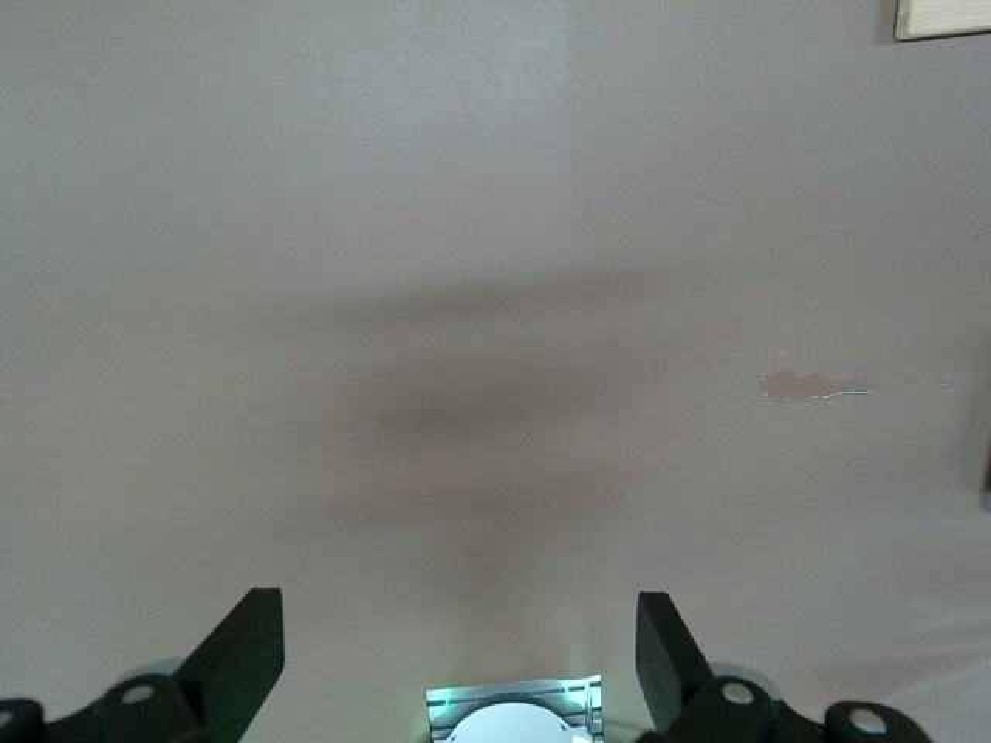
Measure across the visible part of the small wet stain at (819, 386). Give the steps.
Real size ≈ 11.3 cm
Edges: (761, 386), (878, 386)
Apparent size = 878 − 761 = 117 px
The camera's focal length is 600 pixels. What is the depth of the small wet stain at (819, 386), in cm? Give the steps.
Depth = focal length × real size / apparent size = 600 × 11.3 / 117 = 57.9 cm
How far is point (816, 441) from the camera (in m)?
0.57
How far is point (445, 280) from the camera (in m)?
0.50
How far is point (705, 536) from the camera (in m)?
0.60
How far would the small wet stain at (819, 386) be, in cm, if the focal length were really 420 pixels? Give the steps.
Depth = focal length × real size / apparent size = 420 × 11.3 / 117 = 40.6 cm
